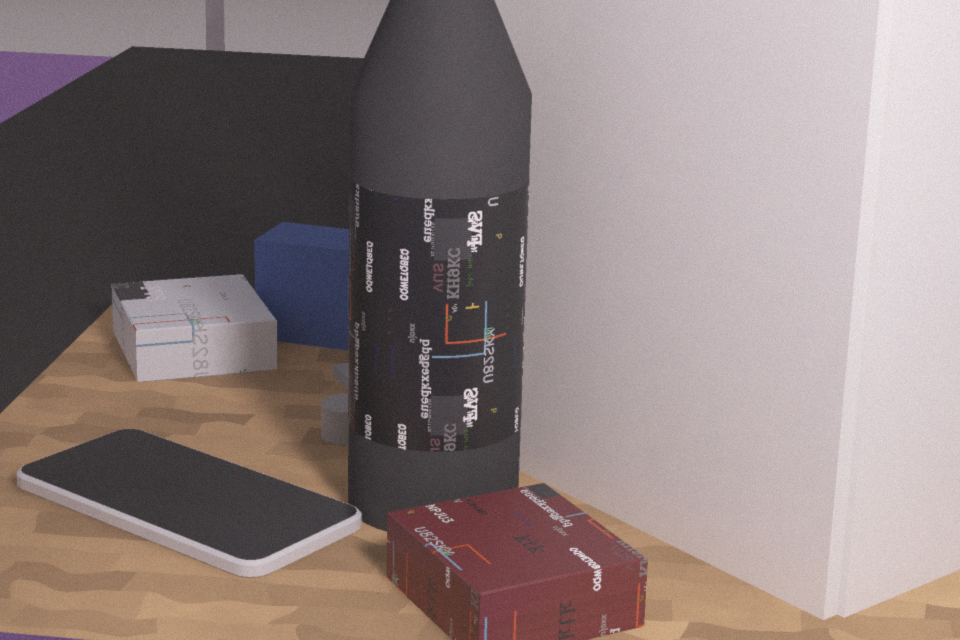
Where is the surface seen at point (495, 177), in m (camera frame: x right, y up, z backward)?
(0.006, 0.058, -0.786)

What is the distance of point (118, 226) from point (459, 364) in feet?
1.738

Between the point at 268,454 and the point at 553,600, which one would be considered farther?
the point at 268,454

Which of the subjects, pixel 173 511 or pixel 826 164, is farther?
pixel 173 511

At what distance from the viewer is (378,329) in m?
0.807

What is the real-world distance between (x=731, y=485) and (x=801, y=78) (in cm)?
17.3

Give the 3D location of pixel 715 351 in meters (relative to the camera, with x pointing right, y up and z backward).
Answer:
(0.096, -0.013, -0.785)

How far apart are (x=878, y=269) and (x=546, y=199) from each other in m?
0.178

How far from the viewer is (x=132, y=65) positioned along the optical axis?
5.865 feet

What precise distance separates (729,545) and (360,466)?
0.531 feet

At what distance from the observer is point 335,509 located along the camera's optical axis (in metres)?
0.834

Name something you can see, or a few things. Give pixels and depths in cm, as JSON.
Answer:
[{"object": "box", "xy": [516, 568], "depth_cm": 73.3}]

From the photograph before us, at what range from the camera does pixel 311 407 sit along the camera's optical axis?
3.186ft

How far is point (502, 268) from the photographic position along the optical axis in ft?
2.631

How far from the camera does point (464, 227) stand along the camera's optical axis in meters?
0.786

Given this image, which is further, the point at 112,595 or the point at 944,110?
the point at 112,595

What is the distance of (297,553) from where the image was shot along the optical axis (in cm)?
80.1

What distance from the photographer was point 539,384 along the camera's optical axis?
2.880ft
